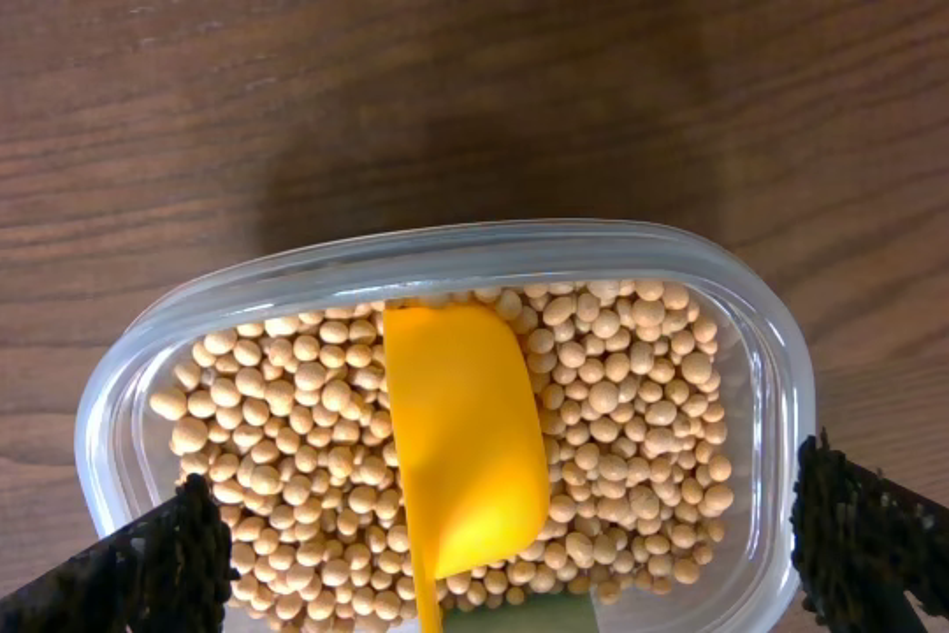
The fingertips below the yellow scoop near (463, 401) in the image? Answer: Yes.
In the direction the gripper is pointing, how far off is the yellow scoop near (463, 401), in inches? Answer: 1.4 in.
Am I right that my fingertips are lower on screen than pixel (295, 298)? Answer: Yes.
